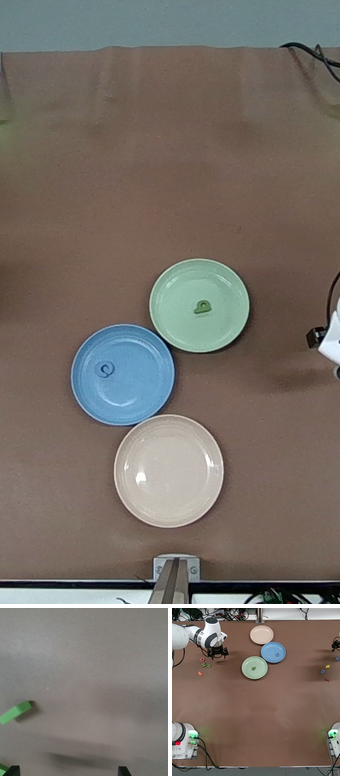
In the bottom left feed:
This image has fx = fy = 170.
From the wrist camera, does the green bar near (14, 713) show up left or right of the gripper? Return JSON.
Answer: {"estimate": "left"}
